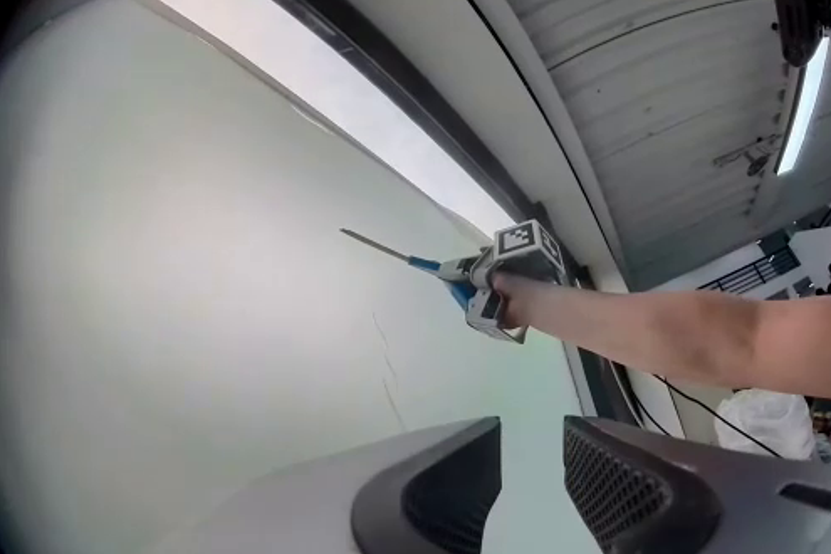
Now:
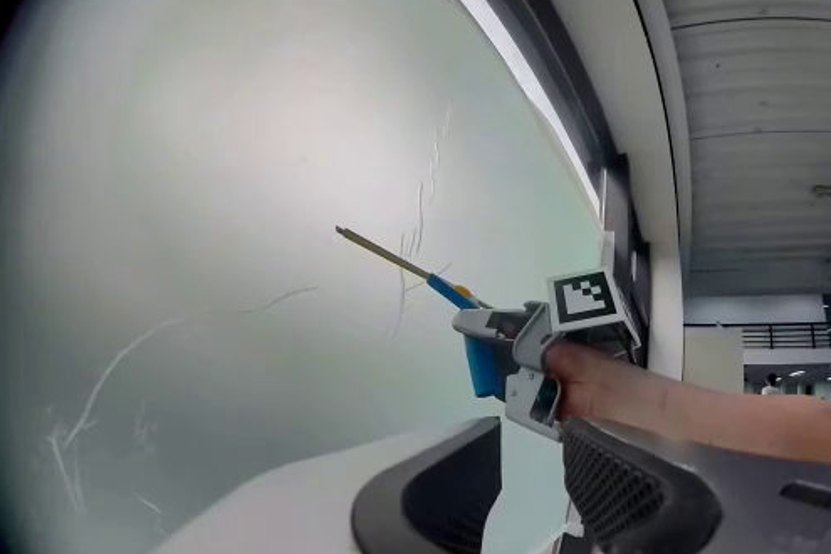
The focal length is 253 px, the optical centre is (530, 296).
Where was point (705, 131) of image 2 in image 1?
[603, 152]
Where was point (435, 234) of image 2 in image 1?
[416, 417]
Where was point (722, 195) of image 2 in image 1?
[636, 199]
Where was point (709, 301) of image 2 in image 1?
[657, 288]
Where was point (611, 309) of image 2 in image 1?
moved
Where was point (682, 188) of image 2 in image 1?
[599, 210]
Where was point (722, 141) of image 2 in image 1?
[621, 155]
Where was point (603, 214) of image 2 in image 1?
hidden
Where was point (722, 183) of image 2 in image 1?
[632, 190]
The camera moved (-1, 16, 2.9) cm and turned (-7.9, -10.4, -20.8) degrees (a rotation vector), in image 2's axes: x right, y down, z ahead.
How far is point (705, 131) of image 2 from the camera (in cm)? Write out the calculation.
Match in image 1: (603, 152)
Lens distortion: too large to triangulate
Estimated depth ≈ 123.8 cm
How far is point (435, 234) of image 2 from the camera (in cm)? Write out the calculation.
Match in image 1: (416, 417)
Lens distortion: too large to triangulate
Estimated depth ≈ 35.0 cm
